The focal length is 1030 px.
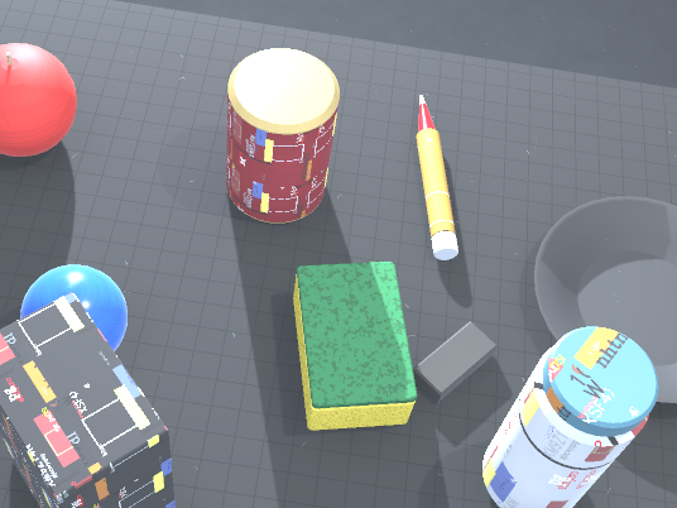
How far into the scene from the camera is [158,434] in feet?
1.604

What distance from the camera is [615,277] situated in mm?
753

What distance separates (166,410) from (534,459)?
23.8cm

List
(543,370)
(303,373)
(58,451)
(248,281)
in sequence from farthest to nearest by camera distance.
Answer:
(248,281) → (303,373) → (543,370) → (58,451)

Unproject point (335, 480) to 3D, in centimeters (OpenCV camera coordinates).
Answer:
(-0.2, 14.3, 65.1)

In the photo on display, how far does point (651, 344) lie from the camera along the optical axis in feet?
2.380

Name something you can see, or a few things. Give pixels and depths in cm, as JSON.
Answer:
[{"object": "block", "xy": [454, 362], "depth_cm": 69.1}, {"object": "jar", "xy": [570, 423], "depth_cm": 53.6}, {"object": "can", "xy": [279, 133], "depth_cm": 66.2}, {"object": "sponge", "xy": [353, 345], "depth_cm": 65.8}]

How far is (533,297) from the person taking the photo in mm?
741

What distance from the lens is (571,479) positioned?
580 millimetres

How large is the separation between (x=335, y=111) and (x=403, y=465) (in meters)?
0.234

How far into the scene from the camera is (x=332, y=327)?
2.177ft

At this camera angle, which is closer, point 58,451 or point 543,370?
point 58,451

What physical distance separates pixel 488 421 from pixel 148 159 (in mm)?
314

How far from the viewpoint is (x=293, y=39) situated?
0.852m

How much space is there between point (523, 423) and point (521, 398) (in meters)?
0.015

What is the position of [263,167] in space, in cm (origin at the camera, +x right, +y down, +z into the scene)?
(-5.1, -5.8, 69.5)

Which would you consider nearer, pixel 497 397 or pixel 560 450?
pixel 560 450

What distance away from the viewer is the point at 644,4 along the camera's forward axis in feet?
7.494
